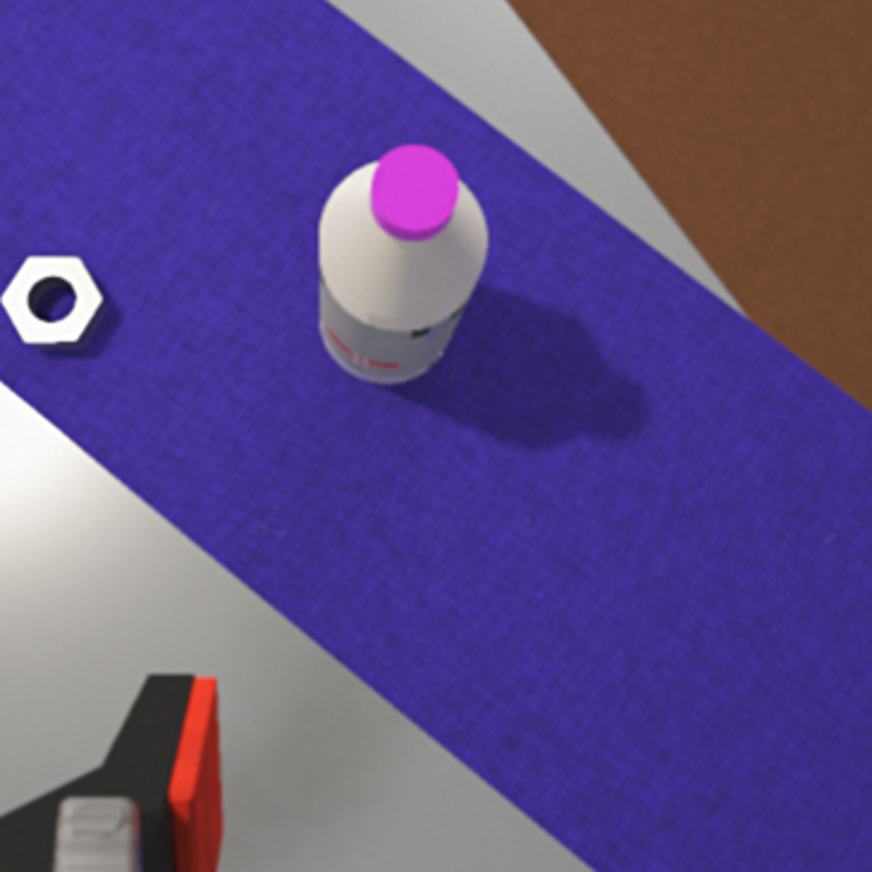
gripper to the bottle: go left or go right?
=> left
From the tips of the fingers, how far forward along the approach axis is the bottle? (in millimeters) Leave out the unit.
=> 302
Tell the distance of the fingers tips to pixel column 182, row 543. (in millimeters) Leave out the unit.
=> 440
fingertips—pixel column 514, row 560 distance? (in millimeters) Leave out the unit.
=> 432
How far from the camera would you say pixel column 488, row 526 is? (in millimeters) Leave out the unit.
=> 564
